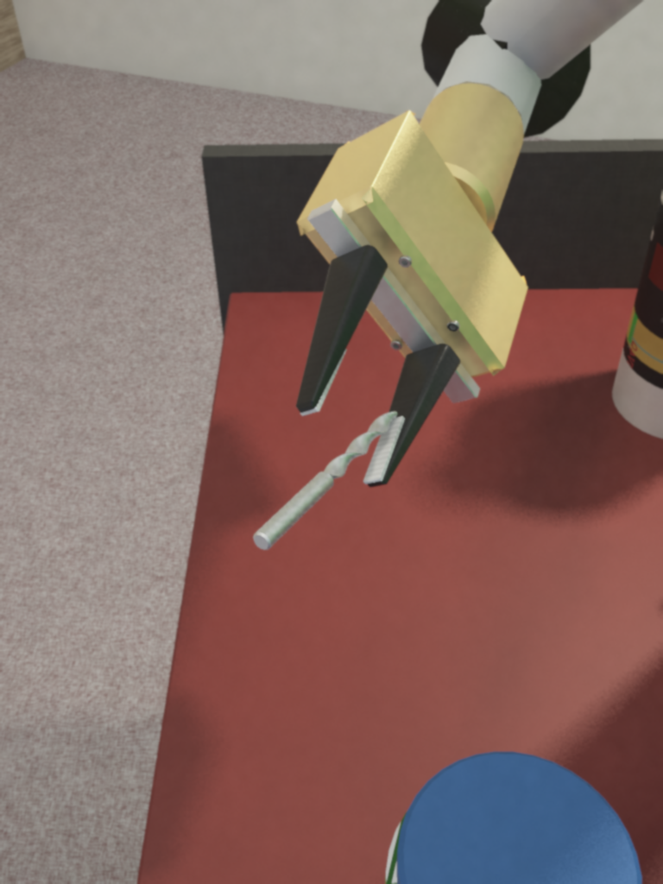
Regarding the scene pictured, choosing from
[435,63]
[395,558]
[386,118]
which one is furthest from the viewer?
[386,118]

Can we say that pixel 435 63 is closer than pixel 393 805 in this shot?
No

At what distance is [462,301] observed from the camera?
0.352 meters

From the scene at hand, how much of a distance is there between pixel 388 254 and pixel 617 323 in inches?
17.28

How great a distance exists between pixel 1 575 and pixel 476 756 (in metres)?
1.579

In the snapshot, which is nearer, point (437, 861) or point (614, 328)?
point (437, 861)

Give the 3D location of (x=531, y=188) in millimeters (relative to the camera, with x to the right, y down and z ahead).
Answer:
(154, -195, 697)

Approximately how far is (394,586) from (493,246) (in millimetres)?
229

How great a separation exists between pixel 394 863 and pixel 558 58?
13.94 inches

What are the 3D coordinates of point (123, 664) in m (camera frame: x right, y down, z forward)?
(-0.365, 0.391, 1.591)

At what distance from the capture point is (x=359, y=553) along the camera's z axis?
0.553 meters

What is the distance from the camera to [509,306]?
38.1 centimetres

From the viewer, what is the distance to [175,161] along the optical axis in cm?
302.0

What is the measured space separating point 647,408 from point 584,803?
1.180 feet

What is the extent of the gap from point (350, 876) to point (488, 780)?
0.129 metres

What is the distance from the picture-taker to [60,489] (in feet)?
6.267

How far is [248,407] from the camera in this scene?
25.81 inches

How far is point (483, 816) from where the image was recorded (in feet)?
1.025

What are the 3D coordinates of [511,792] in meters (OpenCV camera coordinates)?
(0.063, 0.123, 0.318)

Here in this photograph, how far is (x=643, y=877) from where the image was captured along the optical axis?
0.411 meters

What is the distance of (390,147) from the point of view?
0.336 meters

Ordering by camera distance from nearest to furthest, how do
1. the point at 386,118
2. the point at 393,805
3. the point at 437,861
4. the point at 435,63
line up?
the point at 437,861 < the point at 393,805 < the point at 435,63 < the point at 386,118

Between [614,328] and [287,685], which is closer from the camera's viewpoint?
[287,685]
